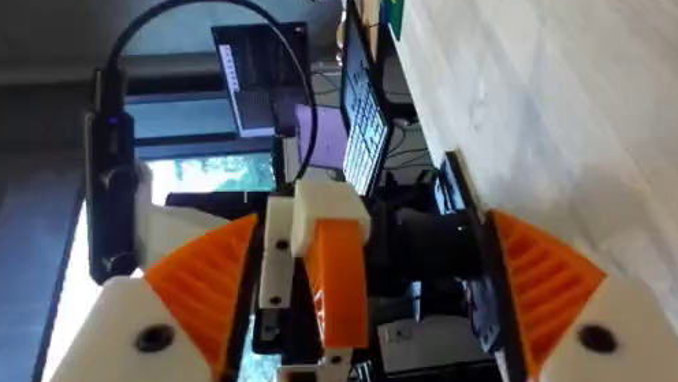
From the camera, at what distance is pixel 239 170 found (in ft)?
9.621

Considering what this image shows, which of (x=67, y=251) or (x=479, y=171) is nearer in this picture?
(x=479, y=171)

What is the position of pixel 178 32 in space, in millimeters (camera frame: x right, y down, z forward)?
(-841, -834, 2691)

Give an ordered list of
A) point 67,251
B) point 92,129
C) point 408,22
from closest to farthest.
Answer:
point 92,129
point 408,22
point 67,251

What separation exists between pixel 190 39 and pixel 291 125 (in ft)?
4.082

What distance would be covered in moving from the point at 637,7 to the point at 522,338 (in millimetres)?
198

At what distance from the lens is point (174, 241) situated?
0.348 meters

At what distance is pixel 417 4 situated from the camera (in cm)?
62.3

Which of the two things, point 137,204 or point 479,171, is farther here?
point 479,171

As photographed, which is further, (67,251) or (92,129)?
(67,251)

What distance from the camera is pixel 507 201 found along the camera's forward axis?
39.9cm

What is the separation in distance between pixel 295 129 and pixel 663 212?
1637mm

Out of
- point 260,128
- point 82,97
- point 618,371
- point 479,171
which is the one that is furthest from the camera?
point 82,97

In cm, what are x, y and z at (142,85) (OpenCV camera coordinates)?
(-107.3, -57.8, 281.3)

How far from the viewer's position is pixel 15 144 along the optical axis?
2709 mm

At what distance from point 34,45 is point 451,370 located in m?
2.589

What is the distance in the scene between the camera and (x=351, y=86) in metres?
1.020

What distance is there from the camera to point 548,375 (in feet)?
0.340

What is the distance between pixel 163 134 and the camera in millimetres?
2893

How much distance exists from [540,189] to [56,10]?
2.813m

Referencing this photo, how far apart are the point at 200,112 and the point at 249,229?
9.316 feet

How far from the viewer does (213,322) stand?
0.398 ft

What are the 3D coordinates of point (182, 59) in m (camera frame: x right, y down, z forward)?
(-0.852, -0.718, 2.795)
